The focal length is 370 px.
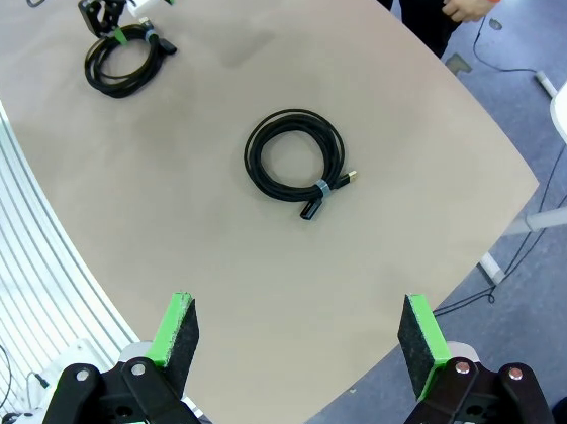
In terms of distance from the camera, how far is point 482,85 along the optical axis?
4.850ft

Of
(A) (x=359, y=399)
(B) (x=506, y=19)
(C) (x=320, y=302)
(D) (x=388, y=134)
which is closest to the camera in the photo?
(C) (x=320, y=302)

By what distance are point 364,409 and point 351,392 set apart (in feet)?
0.32

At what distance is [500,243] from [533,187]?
1049 mm

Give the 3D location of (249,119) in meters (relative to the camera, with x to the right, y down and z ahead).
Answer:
(-0.047, -0.125, 0.487)

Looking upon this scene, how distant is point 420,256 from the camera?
0.47 m

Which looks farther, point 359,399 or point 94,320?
point 359,399

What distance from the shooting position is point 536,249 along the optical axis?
4.496ft

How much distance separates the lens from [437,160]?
48.8cm

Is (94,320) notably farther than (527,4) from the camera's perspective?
No

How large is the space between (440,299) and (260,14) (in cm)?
49.7

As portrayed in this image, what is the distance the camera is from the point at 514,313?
4.361ft

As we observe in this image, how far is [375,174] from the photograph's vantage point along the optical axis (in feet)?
1.58

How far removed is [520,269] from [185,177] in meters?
1.49

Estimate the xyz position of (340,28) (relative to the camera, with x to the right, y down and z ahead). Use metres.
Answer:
(0.087, -0.283, 0.515)

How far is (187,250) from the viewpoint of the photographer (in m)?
0.46

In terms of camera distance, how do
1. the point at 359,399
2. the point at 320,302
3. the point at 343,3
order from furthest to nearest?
1. the point at 359,399
2. the point at 343,3
3. the point at 320,302

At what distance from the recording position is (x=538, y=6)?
158.8 centimetres

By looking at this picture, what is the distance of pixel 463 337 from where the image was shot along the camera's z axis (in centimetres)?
131.8

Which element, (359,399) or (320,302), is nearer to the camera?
(320,302)

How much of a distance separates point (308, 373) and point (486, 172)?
1.255ft

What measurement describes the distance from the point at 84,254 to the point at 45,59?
1.151 ft

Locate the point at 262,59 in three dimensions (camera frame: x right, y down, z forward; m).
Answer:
(-0.031, -0.222, 0.502)
